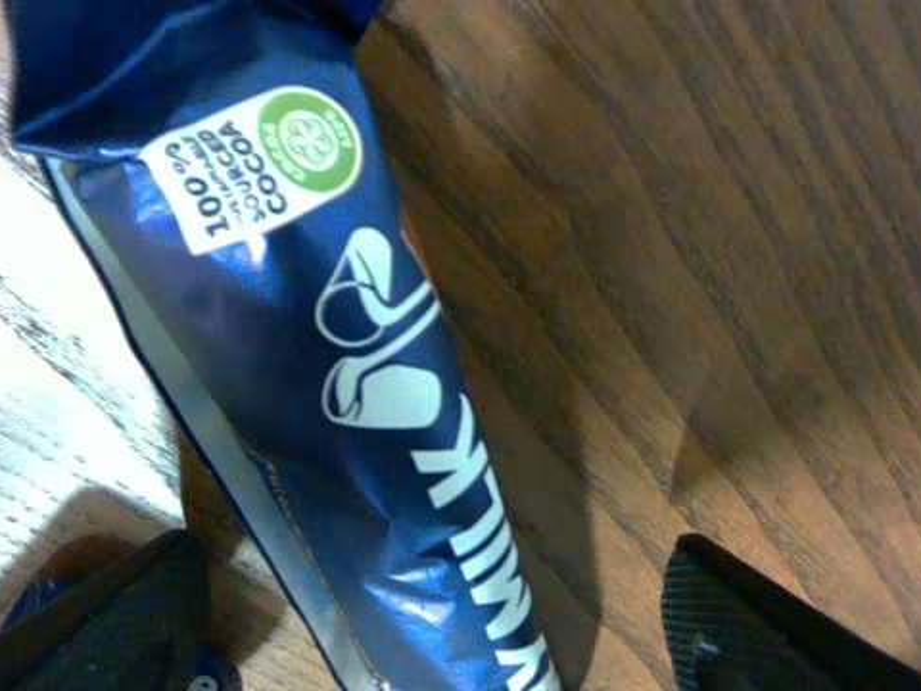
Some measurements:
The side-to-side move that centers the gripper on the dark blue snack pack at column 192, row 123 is 1.8 centimetres to the left.
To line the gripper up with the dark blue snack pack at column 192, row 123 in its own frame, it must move 6.6 centimetres up.
